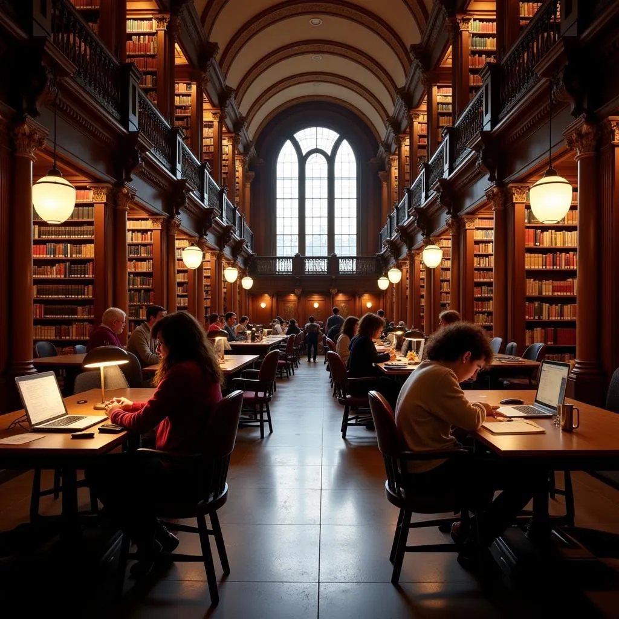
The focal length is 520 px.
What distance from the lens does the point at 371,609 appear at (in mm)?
2154

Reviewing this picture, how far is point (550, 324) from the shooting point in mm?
6902

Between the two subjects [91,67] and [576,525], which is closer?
[576,525]

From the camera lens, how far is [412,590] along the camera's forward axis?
7.55 feet

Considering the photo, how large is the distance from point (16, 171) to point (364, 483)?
12.4 ft

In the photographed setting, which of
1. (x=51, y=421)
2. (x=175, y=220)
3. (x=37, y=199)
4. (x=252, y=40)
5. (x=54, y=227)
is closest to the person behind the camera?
(x=51, y=421)

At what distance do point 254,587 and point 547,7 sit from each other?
222 inches

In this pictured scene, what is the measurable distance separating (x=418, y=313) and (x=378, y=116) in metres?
8.68

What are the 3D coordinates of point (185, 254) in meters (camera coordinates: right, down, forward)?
(-1.90, -0.85, 7.99)

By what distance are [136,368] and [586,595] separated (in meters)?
3.24

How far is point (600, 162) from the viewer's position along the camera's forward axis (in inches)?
175

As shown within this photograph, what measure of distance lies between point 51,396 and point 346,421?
10.7 ft

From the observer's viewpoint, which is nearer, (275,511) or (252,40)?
(275,511)

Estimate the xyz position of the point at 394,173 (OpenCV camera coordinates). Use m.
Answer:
(2.78, -4.46, 16.98)

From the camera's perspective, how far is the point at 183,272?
1126 cm

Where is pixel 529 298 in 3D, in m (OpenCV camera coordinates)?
(2.92, -0.14, 6.90)

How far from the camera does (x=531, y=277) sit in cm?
699

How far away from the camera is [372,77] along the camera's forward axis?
53.5ft

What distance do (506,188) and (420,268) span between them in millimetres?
6320

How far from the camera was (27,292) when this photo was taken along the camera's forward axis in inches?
175

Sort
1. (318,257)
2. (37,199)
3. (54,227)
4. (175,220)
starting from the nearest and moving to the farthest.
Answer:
(37,199) < (54,227) < (175,220) < (318,257)

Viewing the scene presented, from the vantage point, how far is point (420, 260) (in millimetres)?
12781
